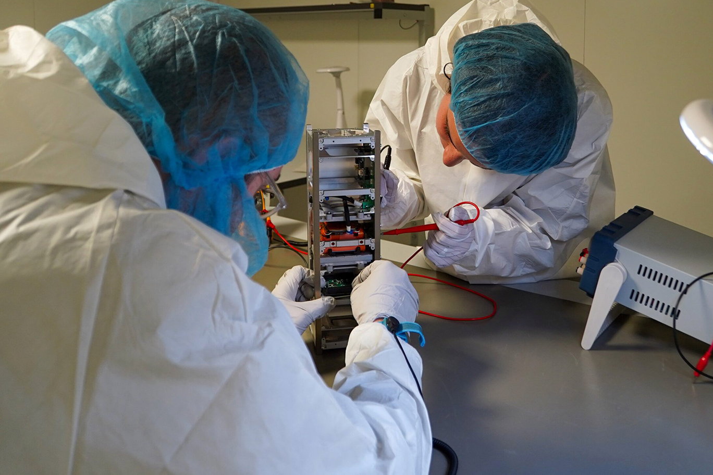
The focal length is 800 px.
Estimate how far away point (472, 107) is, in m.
1.293
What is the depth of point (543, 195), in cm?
147.3
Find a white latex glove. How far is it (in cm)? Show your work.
Location: (383, 294)
Endpoints: (354, 287), (419, 301)
Span in the image = √((419 − 354)² + (301 − 287)²) = 66 px
True span ≈ 9.6 cm
Depth = focal length × true span / span in the image = 800 × 9.6 / 66 = 116.4 cm
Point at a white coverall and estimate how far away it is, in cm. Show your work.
Location: (505, 202)
Endpoints: (413, 52), (573, 274)
Span in the image = √((573 − 413)² + (274 − 52)²) = 274 px
True span ≈ 52.0 cm
Depth = focal length × true span / span in the image = 800 × 52.0 / 274 = 151.8 cm
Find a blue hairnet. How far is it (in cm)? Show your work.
Location: (197, 100)
Endpoints: (117, 0), (267, 250)
Span in the image = √((267 − 117)² + (250 − 0)²) = 292 px
True span ≈ 30.4 cm
Depth = focal length × true span / span in the image = 800 × 30.4 / 292 = 83.3 cm
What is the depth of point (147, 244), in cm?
73.7
